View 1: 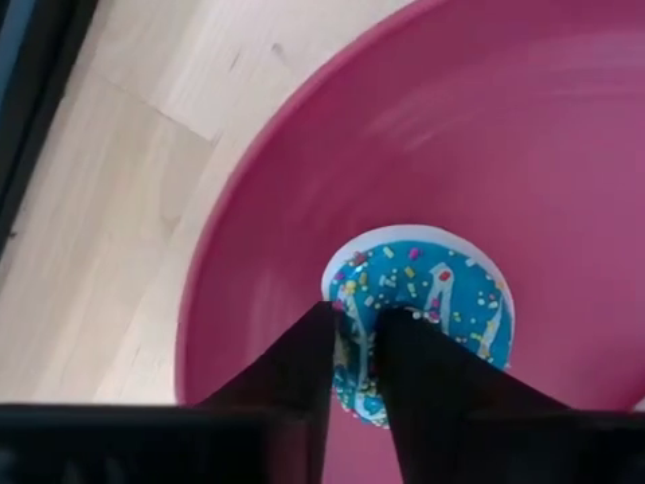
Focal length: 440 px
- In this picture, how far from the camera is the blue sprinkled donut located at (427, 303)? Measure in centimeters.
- 9.9 centimeters
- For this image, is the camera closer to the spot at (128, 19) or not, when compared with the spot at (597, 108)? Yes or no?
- no
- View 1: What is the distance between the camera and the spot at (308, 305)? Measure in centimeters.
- 11.3 centimeters
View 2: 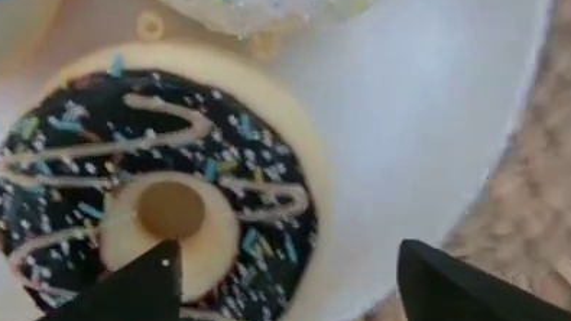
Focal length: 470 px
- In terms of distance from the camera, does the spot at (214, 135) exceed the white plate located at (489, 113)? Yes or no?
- no
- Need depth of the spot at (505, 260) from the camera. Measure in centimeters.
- 15.6 centimeters
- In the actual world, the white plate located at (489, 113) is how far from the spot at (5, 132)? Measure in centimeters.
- 13.0 centimeters
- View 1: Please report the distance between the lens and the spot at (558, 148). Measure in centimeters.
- 10.4 centimeters
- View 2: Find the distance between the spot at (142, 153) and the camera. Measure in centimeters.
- 9.5 centimeters
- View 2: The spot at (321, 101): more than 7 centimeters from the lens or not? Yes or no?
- yes
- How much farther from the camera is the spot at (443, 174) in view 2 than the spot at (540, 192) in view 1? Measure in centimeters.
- 2.3 centimeters
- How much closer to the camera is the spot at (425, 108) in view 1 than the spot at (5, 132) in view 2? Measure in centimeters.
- 2.3 centimeters
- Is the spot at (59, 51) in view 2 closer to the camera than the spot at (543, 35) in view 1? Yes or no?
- no
